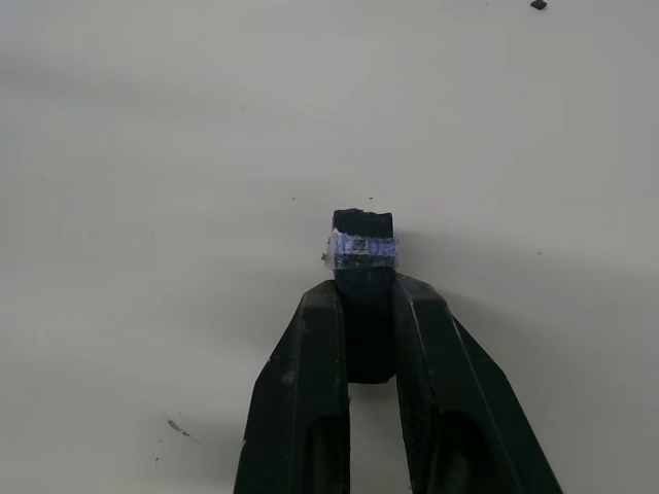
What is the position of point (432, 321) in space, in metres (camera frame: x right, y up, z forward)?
(0.020, -0.013, 0.072)

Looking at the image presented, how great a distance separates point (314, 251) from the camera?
120mm

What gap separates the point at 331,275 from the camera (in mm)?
117

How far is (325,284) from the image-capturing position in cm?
9.3

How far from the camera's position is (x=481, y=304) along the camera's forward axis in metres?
0.113

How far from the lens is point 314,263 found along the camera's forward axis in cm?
11.9

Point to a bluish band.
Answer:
(361,242)

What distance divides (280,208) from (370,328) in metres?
0.053

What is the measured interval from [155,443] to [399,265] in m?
0.080

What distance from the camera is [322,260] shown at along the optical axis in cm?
11.9

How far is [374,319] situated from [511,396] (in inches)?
1.31

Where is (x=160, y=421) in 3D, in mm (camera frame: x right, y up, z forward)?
(-42, -45, 103)

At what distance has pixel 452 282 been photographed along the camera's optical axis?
11.6 cm

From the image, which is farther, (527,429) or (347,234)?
(347,234)

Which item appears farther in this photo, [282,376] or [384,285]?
[384,285]

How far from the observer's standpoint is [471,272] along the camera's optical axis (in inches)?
4.61

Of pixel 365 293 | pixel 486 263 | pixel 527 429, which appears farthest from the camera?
pixel 486 263

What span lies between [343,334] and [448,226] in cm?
6.4
